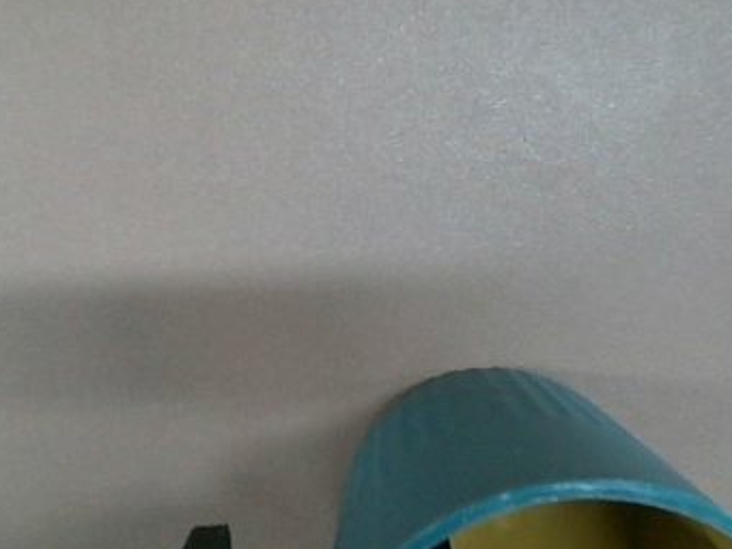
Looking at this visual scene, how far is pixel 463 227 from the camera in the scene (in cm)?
20.1

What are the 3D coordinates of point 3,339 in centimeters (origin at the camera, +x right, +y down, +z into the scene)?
(-8.9, 1.6, 20.5)

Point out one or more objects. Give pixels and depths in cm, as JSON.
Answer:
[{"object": "cup", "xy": [517, 483], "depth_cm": 12.0}]

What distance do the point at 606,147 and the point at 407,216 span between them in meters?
0.050

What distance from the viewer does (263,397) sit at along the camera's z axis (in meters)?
0.205

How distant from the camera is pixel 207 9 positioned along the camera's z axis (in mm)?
198

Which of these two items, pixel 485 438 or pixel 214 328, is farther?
pixel 214 328

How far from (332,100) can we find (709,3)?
0.092m

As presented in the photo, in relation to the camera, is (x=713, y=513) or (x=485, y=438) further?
(x=485, y=438)

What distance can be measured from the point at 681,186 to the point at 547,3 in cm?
5.4

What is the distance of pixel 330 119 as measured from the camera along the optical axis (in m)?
0.199

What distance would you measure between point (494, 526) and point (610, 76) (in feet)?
0.368

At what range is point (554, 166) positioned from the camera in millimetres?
199

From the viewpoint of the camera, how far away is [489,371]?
0.650 feet

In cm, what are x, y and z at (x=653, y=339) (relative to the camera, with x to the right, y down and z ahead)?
(7.0, 1.6, 20.2)

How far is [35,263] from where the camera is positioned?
8.01 inches

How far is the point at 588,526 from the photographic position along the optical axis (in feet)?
0.667
